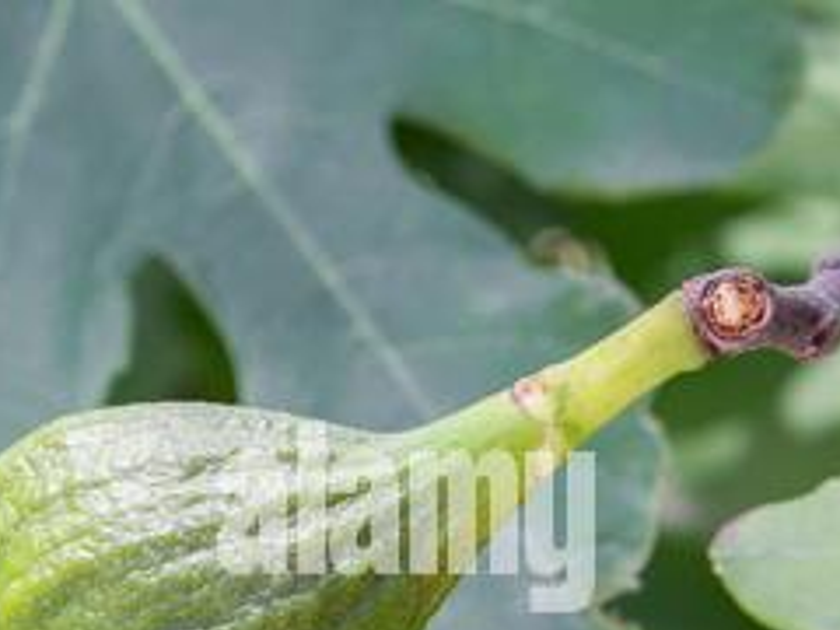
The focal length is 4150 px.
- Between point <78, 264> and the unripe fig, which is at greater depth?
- Point <78, 264>.
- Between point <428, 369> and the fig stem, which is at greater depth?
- Point <428, 369>.
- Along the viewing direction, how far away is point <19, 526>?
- 39.8 cm.
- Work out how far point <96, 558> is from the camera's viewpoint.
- 39.5 cm.
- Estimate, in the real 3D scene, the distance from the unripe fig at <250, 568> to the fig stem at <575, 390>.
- 3.5 cm.
